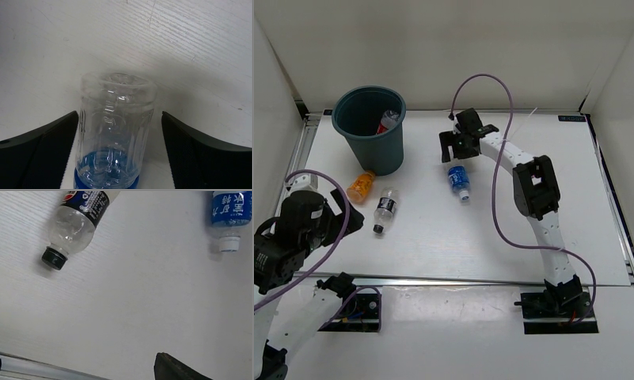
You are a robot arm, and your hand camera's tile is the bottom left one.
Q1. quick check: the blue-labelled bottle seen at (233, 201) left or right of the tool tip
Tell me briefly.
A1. Right, that's it.

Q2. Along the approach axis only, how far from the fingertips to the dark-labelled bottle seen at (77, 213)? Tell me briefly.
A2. About 24.2 cm along the axis.

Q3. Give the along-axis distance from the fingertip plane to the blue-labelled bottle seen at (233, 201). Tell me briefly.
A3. Still 34.5 cm.

